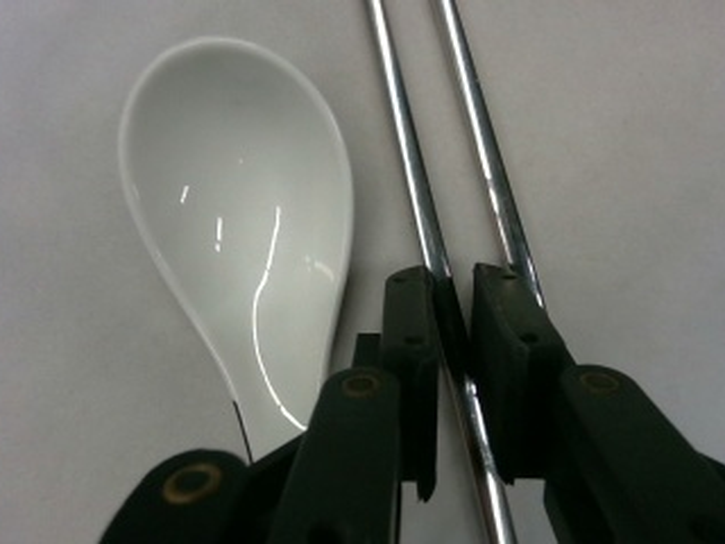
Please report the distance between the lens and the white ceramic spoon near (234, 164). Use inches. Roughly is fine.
4 inches
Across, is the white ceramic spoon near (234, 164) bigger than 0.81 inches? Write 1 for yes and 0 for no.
1
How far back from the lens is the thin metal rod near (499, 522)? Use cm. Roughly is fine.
11 centimeters
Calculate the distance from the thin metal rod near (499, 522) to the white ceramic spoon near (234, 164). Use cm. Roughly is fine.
10 centimeters
